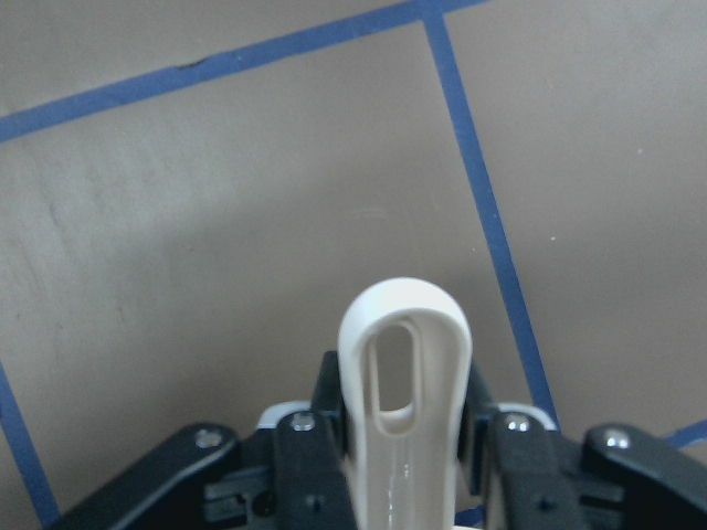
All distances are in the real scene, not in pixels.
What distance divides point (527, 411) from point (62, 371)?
0.655ft

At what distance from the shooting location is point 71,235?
22.0 centimetres

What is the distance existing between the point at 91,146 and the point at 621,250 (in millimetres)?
245

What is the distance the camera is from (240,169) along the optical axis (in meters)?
0.23

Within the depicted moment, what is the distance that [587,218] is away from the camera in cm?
24.1

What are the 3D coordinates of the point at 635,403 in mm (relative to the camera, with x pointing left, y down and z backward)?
(-134, 68, -246)

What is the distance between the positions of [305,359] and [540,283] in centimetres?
11.5

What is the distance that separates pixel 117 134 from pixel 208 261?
2.63 inches

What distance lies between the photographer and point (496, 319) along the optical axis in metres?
0.24

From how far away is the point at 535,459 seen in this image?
0.305 ft

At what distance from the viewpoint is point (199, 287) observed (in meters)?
0.23

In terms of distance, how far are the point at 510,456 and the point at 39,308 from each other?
0.685ft

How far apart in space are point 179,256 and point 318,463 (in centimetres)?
15.4

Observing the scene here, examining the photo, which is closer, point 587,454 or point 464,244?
point 587,454

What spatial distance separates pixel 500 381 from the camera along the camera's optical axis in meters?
0.24

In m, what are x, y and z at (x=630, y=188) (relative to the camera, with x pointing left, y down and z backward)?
(-0.129, -0.036, -0.242)

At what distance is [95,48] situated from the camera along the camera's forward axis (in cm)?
21.8

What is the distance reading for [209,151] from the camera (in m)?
0.22

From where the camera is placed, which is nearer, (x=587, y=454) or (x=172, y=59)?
(x=587, y=454)

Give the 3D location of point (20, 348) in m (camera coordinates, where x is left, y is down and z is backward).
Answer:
(0.146, 0.037, -0.220)

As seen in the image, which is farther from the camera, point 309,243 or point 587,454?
point 309,243
